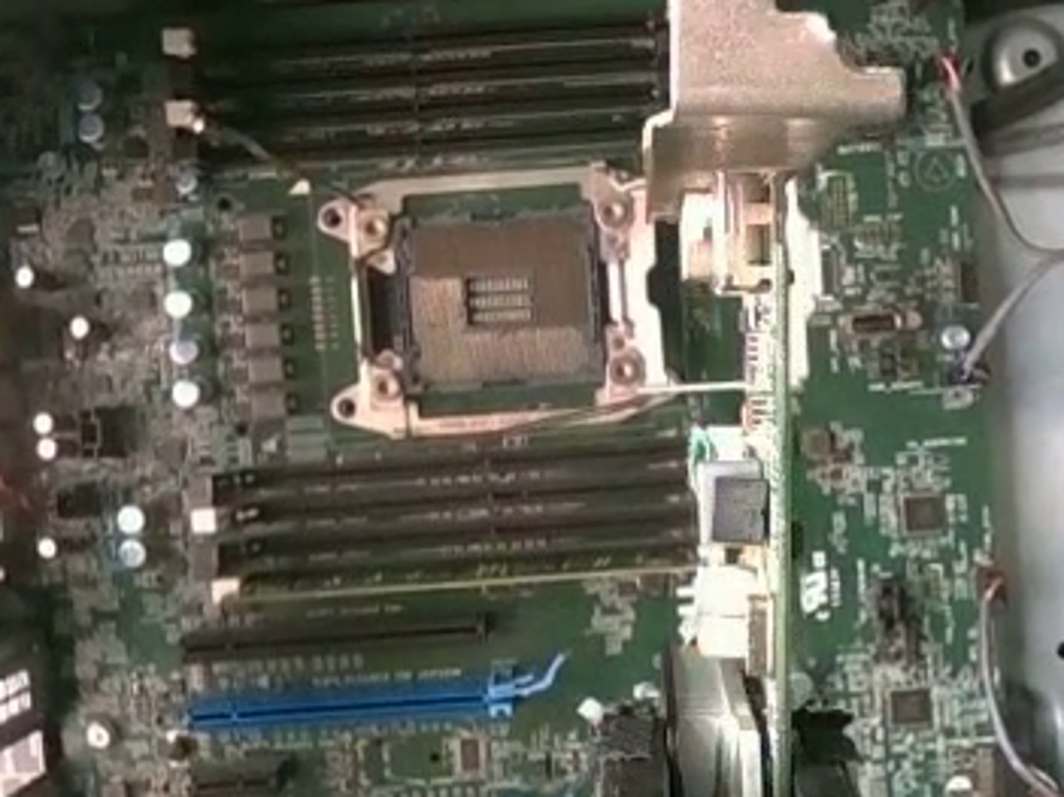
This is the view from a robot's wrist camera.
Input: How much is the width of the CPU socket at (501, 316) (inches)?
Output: approximately 3.4 in
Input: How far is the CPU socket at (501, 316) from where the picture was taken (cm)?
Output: approximately 35.2 cm
